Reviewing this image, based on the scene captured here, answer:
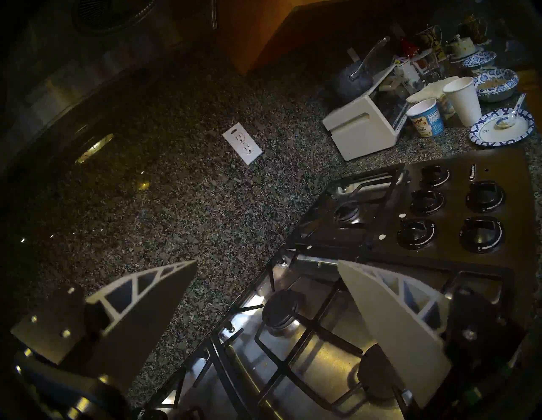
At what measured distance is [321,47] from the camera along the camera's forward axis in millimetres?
791

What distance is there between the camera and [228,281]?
547 millimetres

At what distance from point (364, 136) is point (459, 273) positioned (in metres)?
0.558

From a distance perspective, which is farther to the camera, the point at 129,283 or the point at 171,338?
the point at 171,338

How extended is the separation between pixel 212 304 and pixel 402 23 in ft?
6.087

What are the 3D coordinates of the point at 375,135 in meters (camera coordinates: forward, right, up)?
(0.624, 0.346, 0.232)

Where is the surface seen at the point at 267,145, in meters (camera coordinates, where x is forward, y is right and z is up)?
(0.634, 0.001, 0.194)

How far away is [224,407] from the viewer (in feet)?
0.903

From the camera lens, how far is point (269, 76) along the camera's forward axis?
0.653 meters

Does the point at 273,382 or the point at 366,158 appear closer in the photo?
the point at 273,382

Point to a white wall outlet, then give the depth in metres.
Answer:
(242, 142), 0.593 metres

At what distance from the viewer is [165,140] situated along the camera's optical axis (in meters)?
0.493

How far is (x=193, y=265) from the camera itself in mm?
100

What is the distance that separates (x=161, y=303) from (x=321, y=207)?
55.7cm

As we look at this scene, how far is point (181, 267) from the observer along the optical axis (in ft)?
0.301

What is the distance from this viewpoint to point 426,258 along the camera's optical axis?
25.8cm

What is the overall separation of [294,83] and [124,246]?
73.2 centimetres

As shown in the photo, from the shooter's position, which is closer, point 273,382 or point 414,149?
point 273,382
